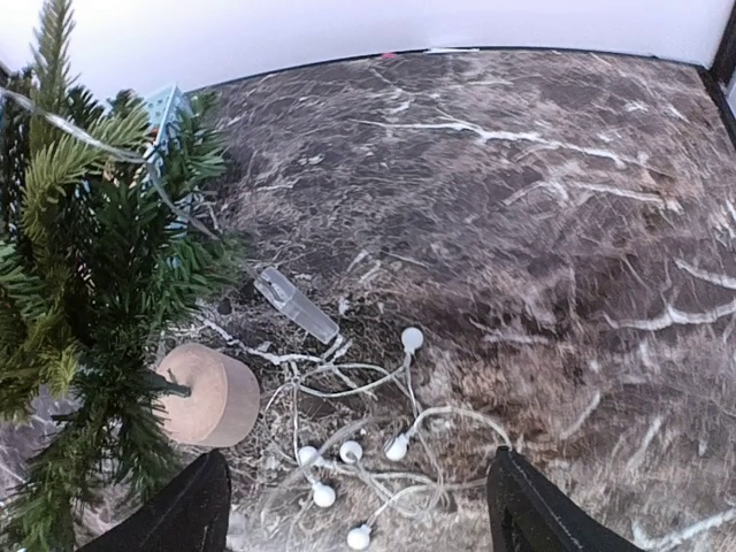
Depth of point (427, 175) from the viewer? roughly 34.4 centimetres
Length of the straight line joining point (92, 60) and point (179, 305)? roughly 65.9 centimetres
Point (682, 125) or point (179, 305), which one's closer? point (179, 305)
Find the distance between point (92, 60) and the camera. roughly 50.7 centimetres
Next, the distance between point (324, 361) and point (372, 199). roughly 14.9 centimetres
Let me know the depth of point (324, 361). roughly 29.9 centimetres
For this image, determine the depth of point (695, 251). roughly 24.3 centimetres
